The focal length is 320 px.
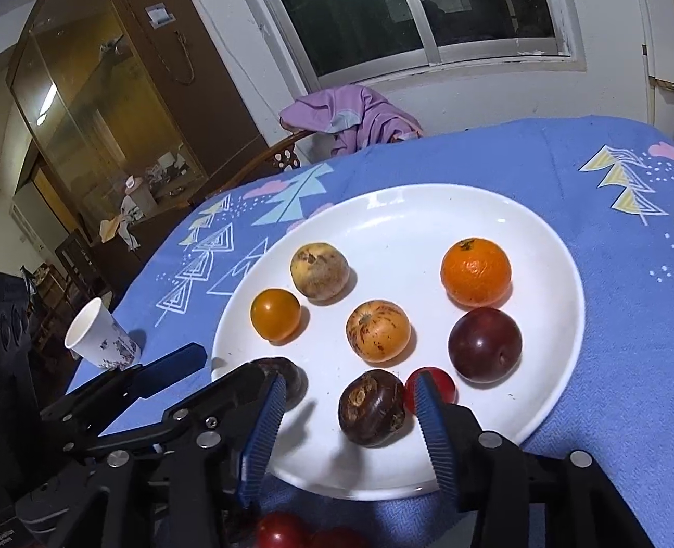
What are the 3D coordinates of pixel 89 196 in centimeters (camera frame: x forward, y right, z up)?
(145.9, -148.2, 49.2)

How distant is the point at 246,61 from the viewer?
1.120 m

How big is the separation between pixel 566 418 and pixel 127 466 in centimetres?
19.6

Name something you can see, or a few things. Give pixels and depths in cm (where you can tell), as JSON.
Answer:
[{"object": "plum", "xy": [484, 345], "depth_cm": 14.3}, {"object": "small red fruit", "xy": [435, 385]}, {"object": "paper cup", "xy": [101, 333], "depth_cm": 27.9}, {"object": "streaked orange fruit", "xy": [378, 332], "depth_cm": 17.8}, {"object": "yellow-orange fruit", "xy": [276, 315], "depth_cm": 22.8}]

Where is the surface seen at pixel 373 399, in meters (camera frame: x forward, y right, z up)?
(0.149, 0.018, -0.061)

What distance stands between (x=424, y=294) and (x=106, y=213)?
200.2 centimetres

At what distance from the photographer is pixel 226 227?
0.481 m

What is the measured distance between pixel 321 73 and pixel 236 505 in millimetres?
1531

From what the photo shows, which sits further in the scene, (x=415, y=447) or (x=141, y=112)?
(x=141, y=112)

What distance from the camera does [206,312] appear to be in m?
0.332

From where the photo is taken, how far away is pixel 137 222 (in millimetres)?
1165

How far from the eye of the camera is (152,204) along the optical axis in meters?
1.189

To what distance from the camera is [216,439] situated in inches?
2.85

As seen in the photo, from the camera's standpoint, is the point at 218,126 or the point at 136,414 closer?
the point at 136,414

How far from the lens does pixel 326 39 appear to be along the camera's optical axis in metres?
1.121

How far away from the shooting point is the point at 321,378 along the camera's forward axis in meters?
0.206

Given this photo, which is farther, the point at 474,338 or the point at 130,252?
the point at 130,252

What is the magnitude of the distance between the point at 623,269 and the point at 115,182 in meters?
1.960
